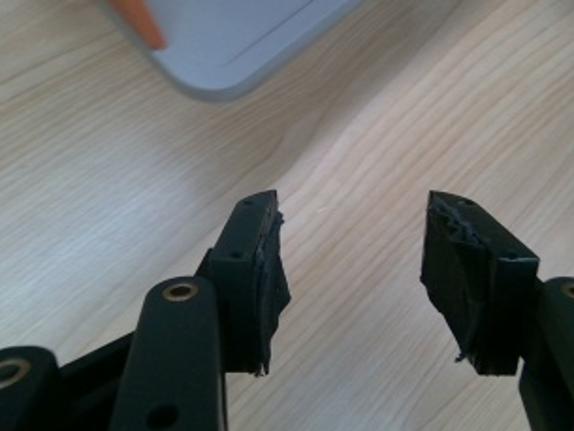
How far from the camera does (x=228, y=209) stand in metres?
0.172

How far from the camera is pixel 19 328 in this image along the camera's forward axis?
0.153m

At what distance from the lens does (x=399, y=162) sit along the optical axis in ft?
0.621

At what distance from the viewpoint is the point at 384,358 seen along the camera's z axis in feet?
0.572

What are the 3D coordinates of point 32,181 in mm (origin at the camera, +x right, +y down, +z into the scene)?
(-96, -13, 161)

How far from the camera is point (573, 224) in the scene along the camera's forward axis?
201 mm

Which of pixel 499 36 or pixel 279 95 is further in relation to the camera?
pixel 499 36

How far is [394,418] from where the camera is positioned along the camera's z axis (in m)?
0.171

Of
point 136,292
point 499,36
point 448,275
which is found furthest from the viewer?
point 499,36

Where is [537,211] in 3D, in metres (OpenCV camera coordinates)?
(0.127, -0.002, 0.199)

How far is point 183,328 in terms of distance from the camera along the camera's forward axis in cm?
6.5

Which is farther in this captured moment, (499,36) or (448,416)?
(499,36)

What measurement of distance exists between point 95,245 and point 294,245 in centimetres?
7.8

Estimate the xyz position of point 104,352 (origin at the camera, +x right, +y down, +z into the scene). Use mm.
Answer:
(-31, 23, 70)

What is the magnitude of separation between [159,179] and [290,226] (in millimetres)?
57

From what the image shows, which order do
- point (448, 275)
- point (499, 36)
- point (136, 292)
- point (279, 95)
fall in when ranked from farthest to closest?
point (499, 36), point (279, 95), point (136, 292), point (448, 275)

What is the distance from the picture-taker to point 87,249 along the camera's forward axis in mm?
161

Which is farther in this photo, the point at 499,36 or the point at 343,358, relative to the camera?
the point at 499,36

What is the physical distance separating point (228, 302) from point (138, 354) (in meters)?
0.020

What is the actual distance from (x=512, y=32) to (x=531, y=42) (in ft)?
0.041

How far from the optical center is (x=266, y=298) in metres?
0.085

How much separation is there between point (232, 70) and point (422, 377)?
155mm

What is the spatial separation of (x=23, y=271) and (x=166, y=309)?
11.6cm
